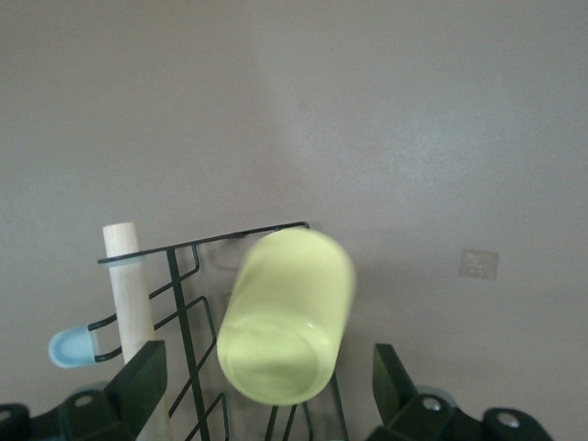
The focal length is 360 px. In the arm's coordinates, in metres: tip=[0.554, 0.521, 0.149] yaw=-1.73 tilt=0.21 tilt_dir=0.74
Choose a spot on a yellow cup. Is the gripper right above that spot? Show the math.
Yellow cup: pixel (282, 326)
Going straight down, the gripper lands at: (272, 351)
Gap right in the picture ~ 0.006 m
Gap up in the picture ~ 0.014 m
Picture right, in the arm's axes = (cos(yaw), sin(yaw)) = (cos(-1.73), sin(-1.73)) = (-0.159, -0.987)
Picture up, in the arm's axes = (-sin(yaw), cos(yaw)) = (0.987, -0.159)
Move = gap right * picture right + gap up * picture up = 0.006 * (-0.159, -0.987) + 0.014 * (0.987, -0.159) = (0.013, -0.008) m
Target = tip + move = (0.554, 0.521) + (0.013, -0.008) = (0.567, 0.513) m
Distance to move = sqrt(0.013**2 + (-0.008)**2) = 0.015 m
Lined up (within 0.02 m)? 0.015 < 0.02, so yes
